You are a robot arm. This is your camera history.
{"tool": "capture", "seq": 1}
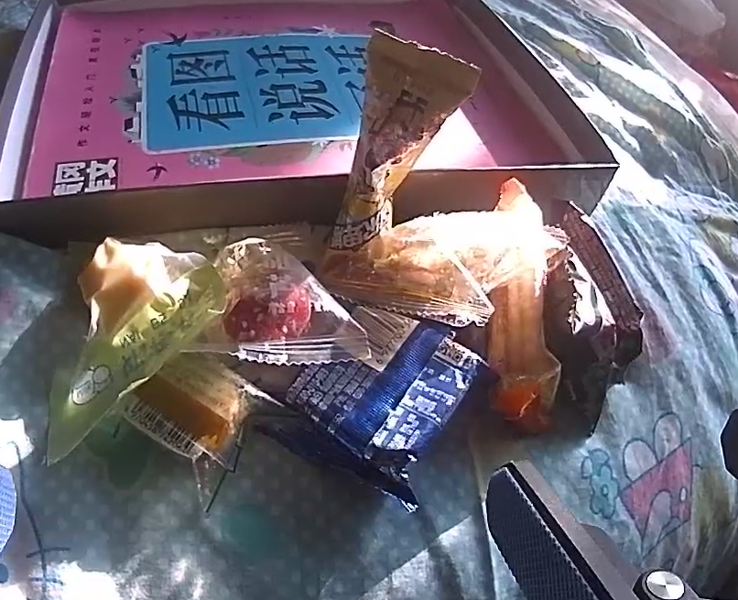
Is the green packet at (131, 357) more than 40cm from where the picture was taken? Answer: No
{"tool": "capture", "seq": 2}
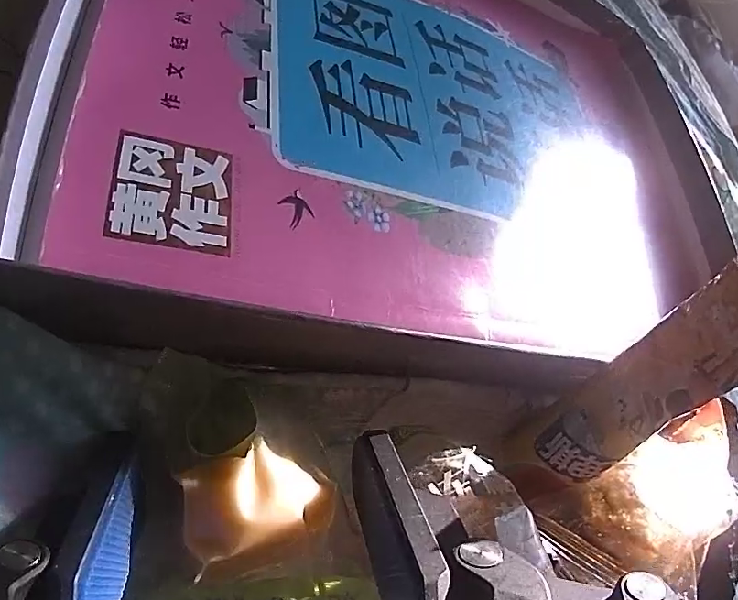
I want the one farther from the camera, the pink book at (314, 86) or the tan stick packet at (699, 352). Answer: The pink book
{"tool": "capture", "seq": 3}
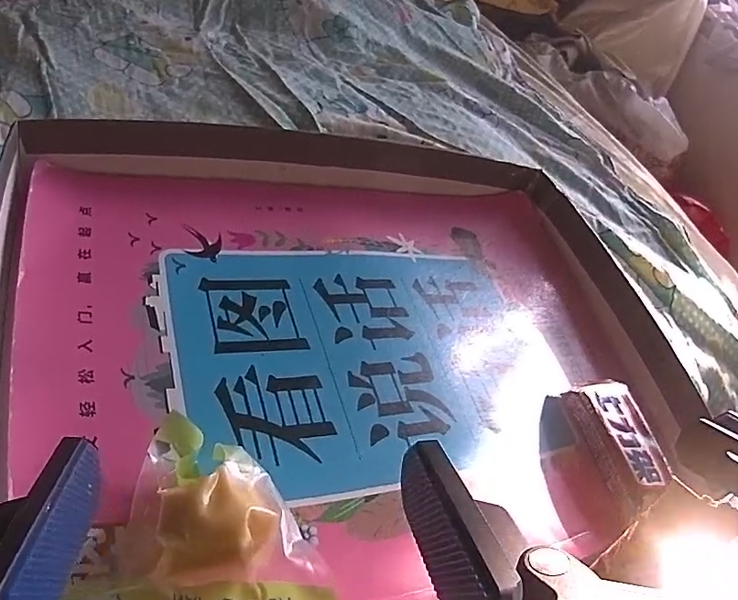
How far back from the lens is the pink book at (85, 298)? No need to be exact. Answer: Around 19cm
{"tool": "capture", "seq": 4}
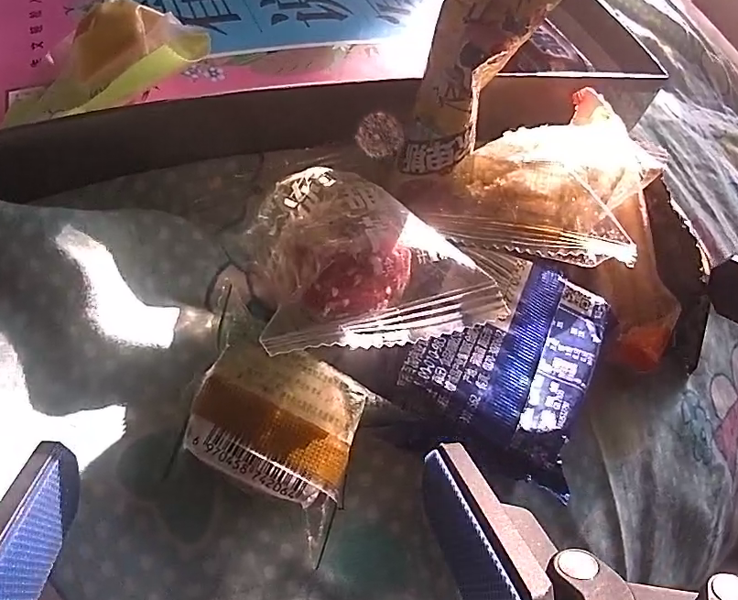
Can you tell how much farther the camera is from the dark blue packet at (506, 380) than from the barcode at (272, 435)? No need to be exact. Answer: Around 2cm
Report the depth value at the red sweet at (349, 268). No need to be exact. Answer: Around 13cm
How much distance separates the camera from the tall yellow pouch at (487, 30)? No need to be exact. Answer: Around 14cm
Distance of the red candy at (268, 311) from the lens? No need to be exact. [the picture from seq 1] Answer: Around 18cm
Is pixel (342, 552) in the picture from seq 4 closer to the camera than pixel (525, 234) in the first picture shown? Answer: Yes
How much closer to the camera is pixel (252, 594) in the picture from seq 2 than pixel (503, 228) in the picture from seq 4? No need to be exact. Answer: 6cm
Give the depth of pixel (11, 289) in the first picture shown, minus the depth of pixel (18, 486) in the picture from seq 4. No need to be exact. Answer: 10cm
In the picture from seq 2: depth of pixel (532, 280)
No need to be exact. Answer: Around 19cm
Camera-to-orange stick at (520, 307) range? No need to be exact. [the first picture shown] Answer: Around 21cm
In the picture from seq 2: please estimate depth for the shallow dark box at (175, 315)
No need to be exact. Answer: Around 10cm
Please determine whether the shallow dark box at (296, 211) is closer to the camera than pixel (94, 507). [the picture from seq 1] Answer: No
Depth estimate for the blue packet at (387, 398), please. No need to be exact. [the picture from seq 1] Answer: Around 18cm
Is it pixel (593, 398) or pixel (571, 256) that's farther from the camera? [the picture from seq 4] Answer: Pixel (593, 398)
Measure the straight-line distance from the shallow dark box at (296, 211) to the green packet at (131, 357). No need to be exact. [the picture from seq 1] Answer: Around 9cm
